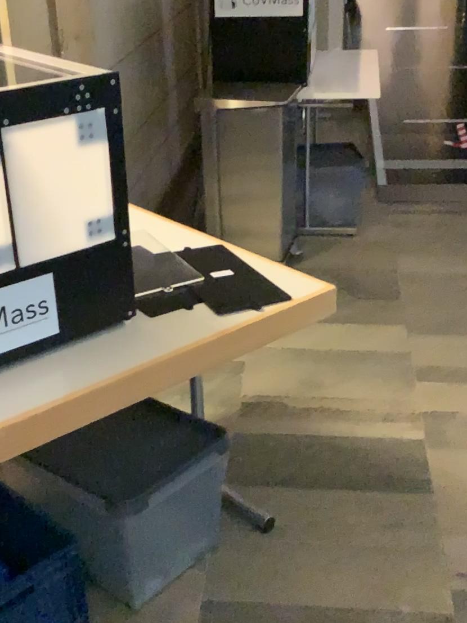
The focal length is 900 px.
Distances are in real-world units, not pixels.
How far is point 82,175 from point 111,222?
0.44 feet

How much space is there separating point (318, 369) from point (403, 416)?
0.40 m

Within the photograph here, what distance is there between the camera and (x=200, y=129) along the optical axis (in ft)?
12.6

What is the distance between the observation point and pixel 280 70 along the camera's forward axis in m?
4.33

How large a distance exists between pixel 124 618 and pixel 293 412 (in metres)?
1.02

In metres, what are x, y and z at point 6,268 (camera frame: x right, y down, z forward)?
(-0.42, -0.08, 1.66)

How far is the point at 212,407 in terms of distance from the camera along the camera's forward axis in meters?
2.98

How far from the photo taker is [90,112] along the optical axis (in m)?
1.66

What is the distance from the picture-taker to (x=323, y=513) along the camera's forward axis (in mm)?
2484

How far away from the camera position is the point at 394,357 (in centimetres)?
325

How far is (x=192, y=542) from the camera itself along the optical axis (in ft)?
7.51

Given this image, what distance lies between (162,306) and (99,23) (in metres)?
2.59

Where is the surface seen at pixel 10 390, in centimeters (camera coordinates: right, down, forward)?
(-41, 15, 166)

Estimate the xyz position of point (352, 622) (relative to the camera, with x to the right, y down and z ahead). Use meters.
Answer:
(0.28, 0.73, 2.09)

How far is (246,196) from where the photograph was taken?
3.91m

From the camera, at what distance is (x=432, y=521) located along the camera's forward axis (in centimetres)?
242
